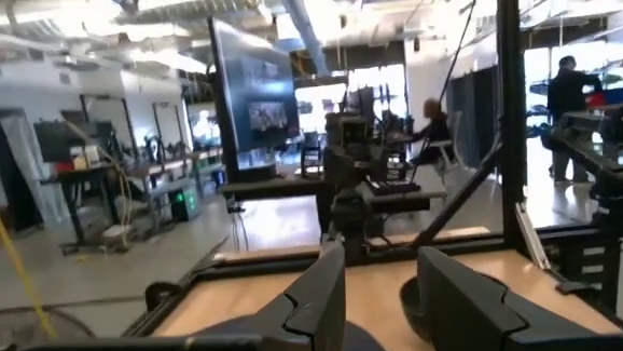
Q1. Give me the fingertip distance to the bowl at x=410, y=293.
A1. 42.8 cm

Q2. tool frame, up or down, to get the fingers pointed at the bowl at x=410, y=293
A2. down

